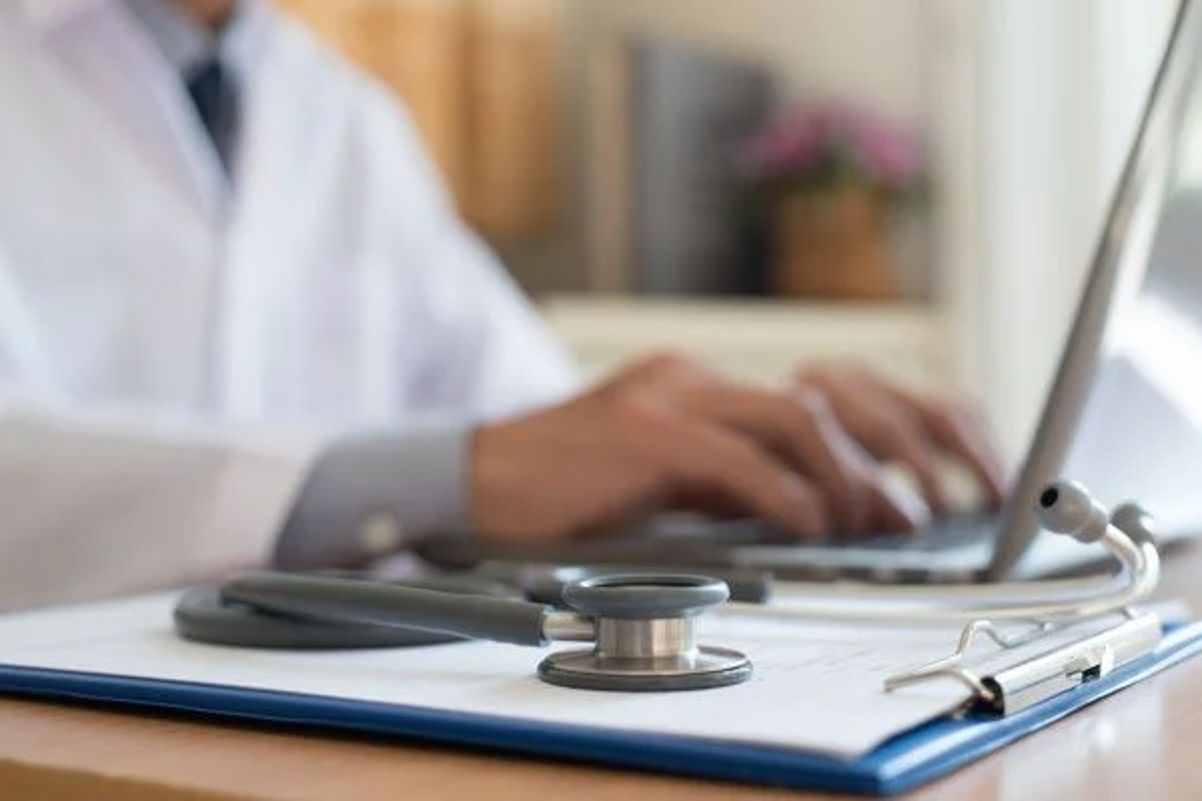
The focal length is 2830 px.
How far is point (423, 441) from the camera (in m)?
1.082
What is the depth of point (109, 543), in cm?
104.1
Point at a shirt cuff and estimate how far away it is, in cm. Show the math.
Position in the image: (377, 497)
Endpoints: (275, 549), (469, 451)
Span in pixels = sqrt((469 - 275)^2 + (549 - 451)^2) = 217 px
Actual span: about 8.2 cm
Depth = focal length * actual span / span in pixels = 2830 * 8.2 / 217 = 106.9 cm
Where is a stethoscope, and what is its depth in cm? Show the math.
Position in the image: (656, 611)
Endpoints: (183, 635), (1152, 579)
Span in pixels = sqrt((1152 - 183)^2 + (635 - 579)^2) = 971 px
Actual span: about 22.6 cm
Depth = focal length * actual span / span in pixels = 2830 * 22.6 / 971 = 65.9 cm
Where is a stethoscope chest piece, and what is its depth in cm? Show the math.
Position in the image: (646, 637)
Endpoints: (539, 663), (744, 655)
Span in pixels = sqrt((744 - 539)^2 + (663 - 655)^2) = 205 px
Actual span: about 4.4 cm
Depth = focal length * actual span / span in pixels = 2830 * 4.4 / 205 = 60.7 cm
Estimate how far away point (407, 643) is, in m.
0.674
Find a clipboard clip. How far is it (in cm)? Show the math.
Position in the image: (1036, 665)
Endpoints: (886, 689), (1160, 637)
Span in pixels = sqrt((1160 - 886)^2 + (689 - 637)^2) = 279 px
Actual span: about 6.1 cm
Depth = focal length * actual span / span in pixels = 2830 * 6.1 / 279 = 61.9 cm
